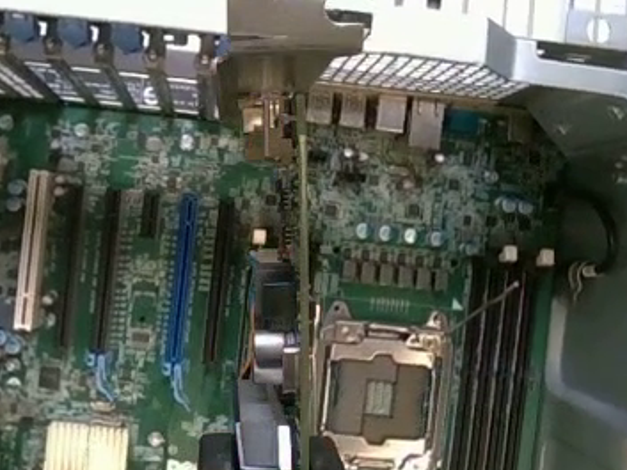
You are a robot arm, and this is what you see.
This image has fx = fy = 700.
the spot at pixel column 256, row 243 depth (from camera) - 38 centimeters
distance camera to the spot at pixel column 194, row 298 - 38 centimeters
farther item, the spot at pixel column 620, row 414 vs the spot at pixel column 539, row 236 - The spot at pixel column 539, row 236
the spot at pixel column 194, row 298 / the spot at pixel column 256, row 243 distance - 5 centimeters
